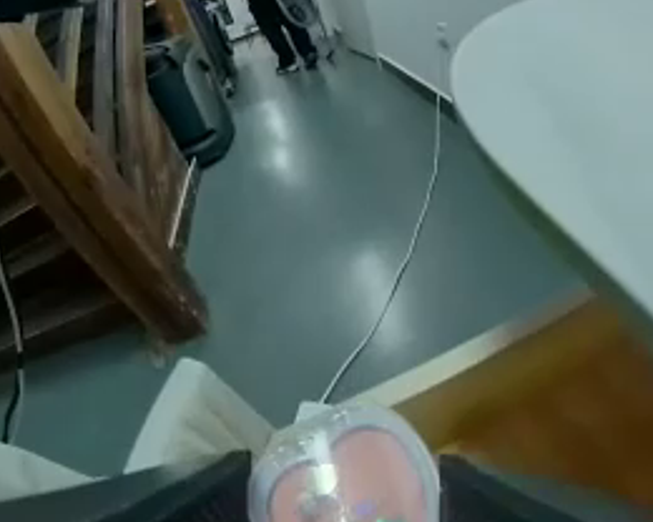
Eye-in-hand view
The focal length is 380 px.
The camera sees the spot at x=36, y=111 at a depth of 69 cm.
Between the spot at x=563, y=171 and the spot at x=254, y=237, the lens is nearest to the spot at x=563, y=171.
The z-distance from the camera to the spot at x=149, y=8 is 227 cm.
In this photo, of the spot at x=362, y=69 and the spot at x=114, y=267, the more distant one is the spot at x=362, y=69.
